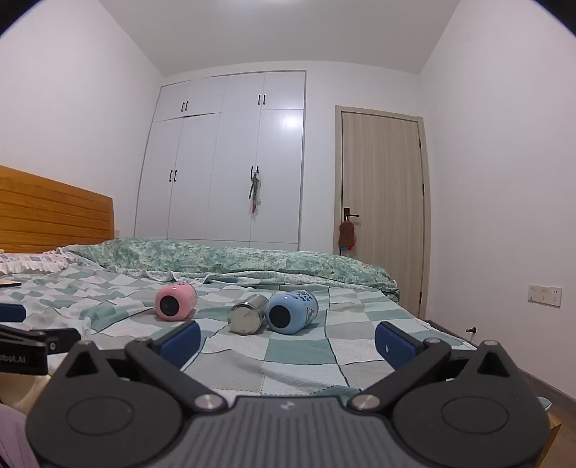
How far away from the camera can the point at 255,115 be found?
91.23 inches

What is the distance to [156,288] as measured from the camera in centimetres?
89.7

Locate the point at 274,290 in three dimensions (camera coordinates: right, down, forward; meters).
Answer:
(-0.057, 0.116, 1.050)

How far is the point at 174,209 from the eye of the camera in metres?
2.375

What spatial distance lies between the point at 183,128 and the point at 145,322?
254.1cm

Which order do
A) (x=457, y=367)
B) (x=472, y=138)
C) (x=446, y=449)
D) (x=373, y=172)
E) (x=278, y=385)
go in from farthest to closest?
(x=373, y=172), (x=472, y=138), (x=278, y=385), (x=457, y=367), (x=446, y=449)

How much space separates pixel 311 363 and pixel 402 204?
223.9 centimetres

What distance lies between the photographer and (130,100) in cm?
195.6

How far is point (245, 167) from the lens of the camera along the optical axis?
2.325m

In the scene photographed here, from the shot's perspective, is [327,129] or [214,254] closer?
[214,254]

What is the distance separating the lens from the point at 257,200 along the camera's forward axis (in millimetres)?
2318

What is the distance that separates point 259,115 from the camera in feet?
7.595

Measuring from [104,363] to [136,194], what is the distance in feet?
9.433

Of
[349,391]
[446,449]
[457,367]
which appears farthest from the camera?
[349,391]

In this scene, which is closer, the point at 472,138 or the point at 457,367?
the point at 457,367

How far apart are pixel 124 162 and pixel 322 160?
189.8 centimetres

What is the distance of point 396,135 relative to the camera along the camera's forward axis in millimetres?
2236

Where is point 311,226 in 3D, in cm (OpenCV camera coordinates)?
(18.7, -29.1, 229.2)

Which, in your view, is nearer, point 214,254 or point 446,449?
point 446,449

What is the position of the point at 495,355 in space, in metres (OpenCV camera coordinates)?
(0.069, 0.032, 0.065)

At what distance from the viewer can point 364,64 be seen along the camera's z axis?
224.7cm

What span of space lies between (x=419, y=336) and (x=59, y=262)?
151.6 centimetres

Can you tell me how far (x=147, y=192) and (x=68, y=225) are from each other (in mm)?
1095
